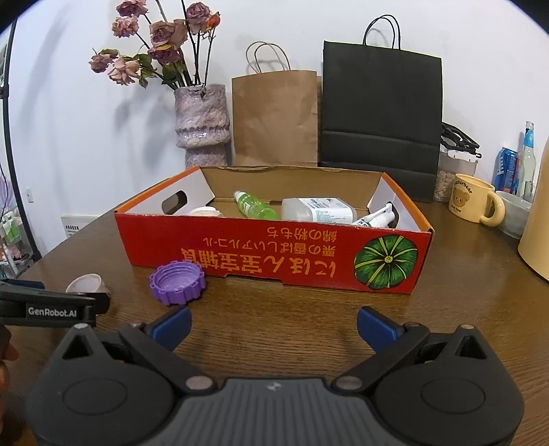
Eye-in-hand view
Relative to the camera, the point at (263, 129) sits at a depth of 20.9 inches.
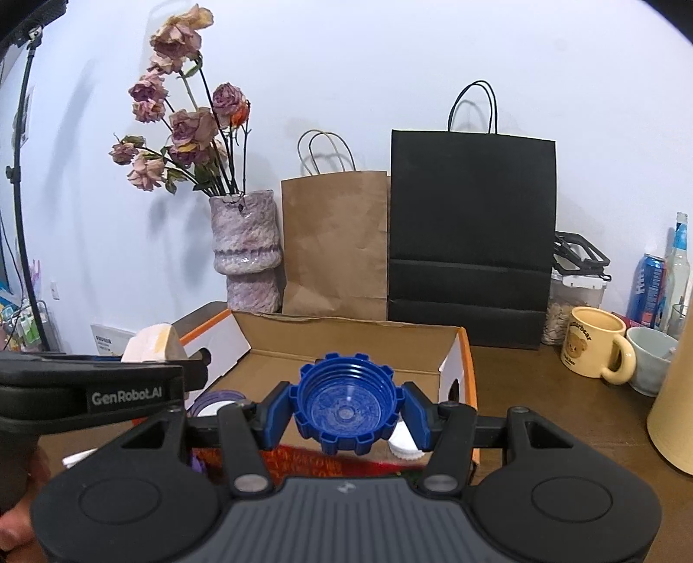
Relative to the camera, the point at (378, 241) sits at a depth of 20.6 inches.
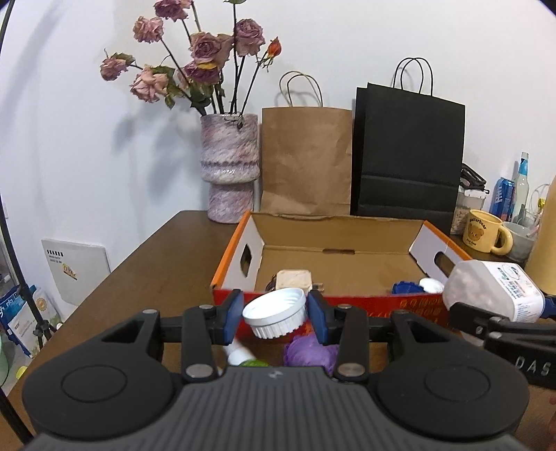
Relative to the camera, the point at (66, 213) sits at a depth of 28.7 inches.
